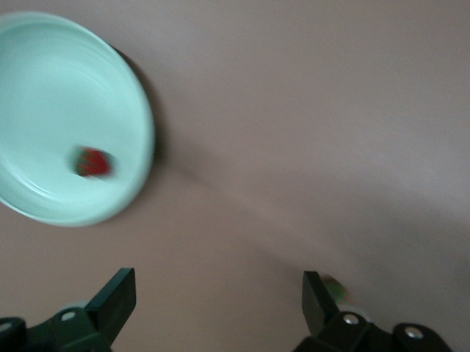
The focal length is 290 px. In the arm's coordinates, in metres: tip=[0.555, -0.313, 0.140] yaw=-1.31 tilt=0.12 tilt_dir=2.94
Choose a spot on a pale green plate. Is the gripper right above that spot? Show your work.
Pale green plate: at (72, 95)
Where the gripper would land: (234, 211)
Error right in the image ≈ -0.161 m
Error up in the image ≈ 0.125 m
Image right, in the arm's axes = (cos(yaw), sin(yaw)) = (cos(-1.31), sin(-1.31)) = (0.258, -0.966)
Image up, in the arm's axes = (-sin(yaw), cos(yaw)) = (0.966, 0.258)
Move = error right × image right + error up × image up = -0.161 × (0.258, -0.966) + 0.125 × (0.966, 0.258) = (0.079, 0.188) m
Target = tip + move = (0.555, -0.313) + (0.079, 0.188) = (0.634, -0.125) m
Distance to move = √(0.079² + 0.188²) = 0.204 m
Lined up (within 0.02 m)? 0.204 ≥ 0.02, so no
